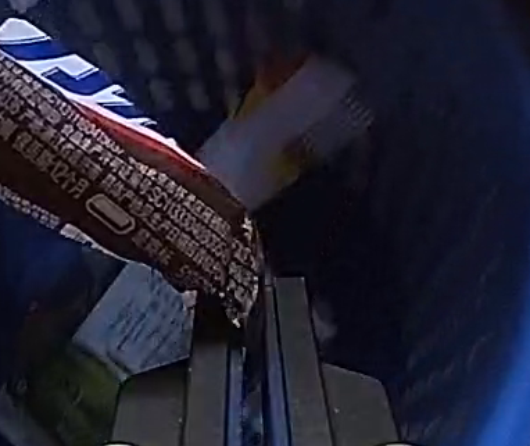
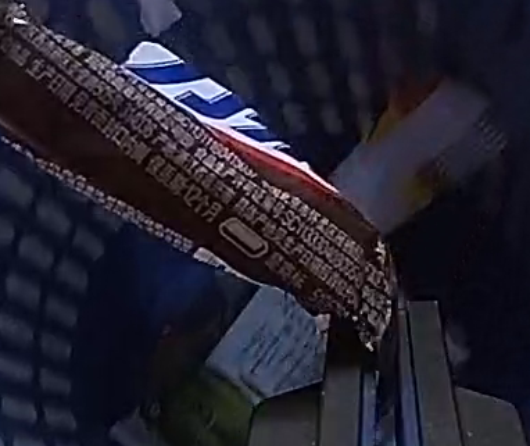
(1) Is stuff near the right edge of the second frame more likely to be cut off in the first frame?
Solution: no
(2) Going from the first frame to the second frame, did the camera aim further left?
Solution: yes
